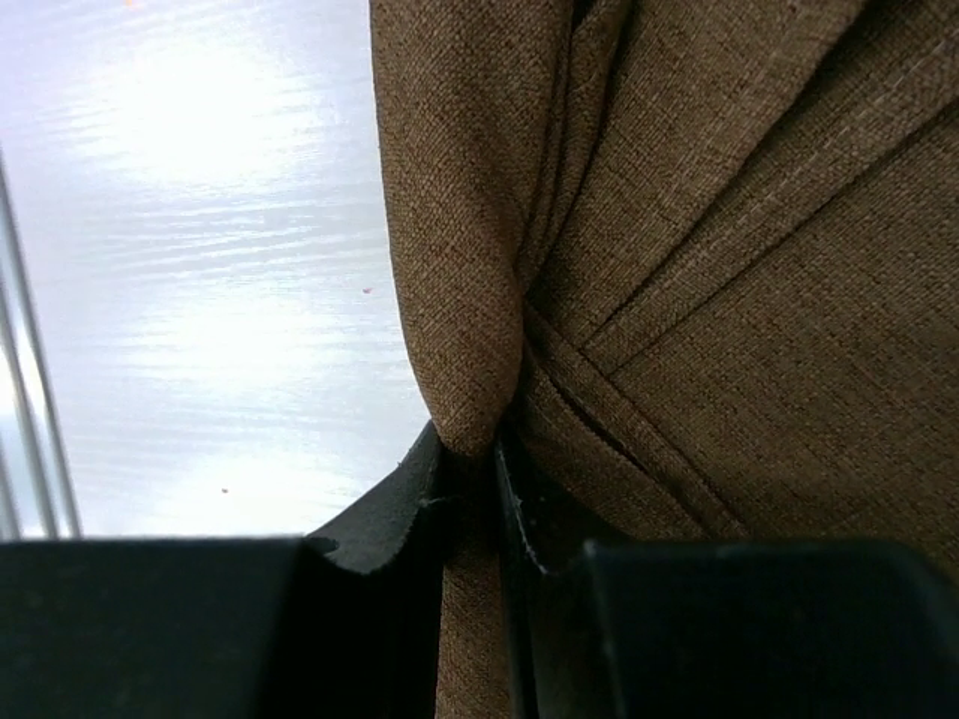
<question>can u tell if the napkin at pixel (749, 300) is left or right of gripper</question>
<answer>Right</answer>
<question>From the fingertips, how far forward (along the gripper axis) is the napkin at pixel (749, 300)?</question>
<answer>0.6 cm</answer>
